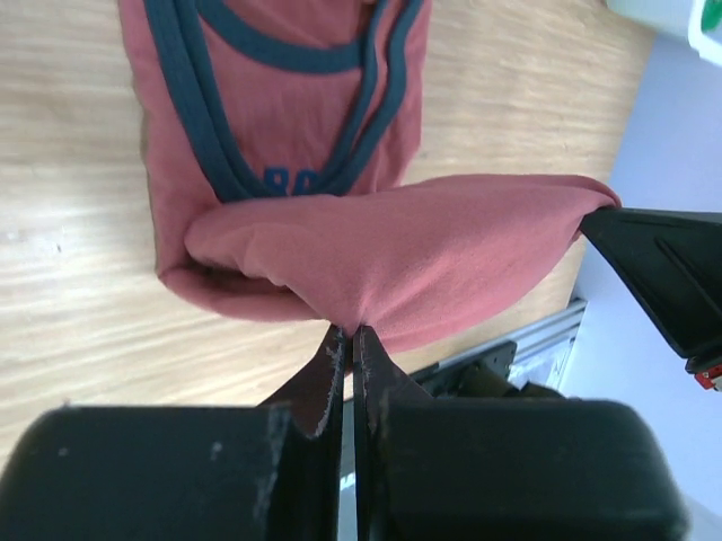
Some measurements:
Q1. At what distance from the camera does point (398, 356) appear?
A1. Approx. 19.0 inches.

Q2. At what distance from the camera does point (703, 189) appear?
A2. Approx. 23.5 inches.

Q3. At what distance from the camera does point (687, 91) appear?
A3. Approx. 23.2 inches.

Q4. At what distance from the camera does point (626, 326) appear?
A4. Approx. 28.3 inches.

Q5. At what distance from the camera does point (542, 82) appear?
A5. Approx. 17.8 inches.

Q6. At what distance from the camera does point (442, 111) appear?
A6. Approx. 15.1 inches.

